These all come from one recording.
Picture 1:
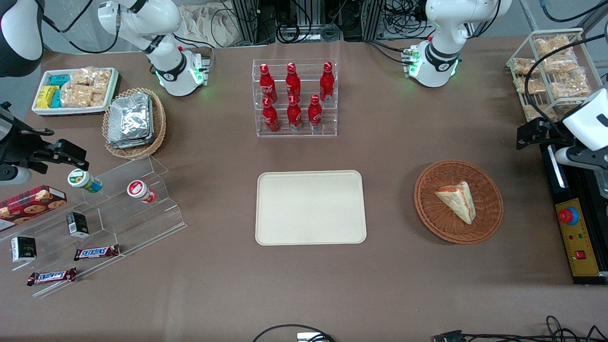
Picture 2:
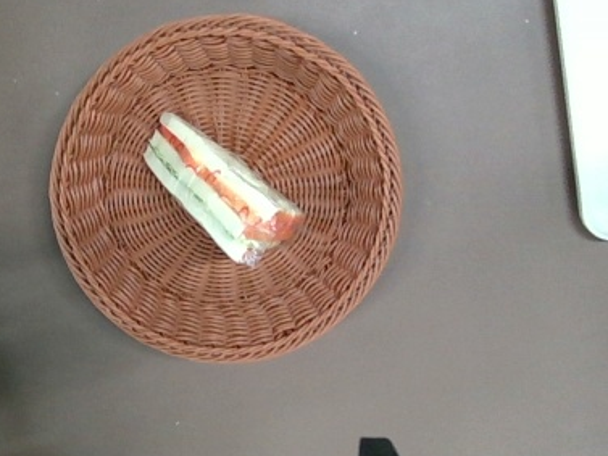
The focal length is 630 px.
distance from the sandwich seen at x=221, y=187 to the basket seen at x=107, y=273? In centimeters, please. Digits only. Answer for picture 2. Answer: 15.0
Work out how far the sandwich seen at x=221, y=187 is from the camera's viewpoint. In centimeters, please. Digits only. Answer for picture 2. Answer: 47.0
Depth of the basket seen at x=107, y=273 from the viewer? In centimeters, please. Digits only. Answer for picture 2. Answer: 53.9
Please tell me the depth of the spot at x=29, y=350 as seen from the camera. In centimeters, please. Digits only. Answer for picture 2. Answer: 58.5
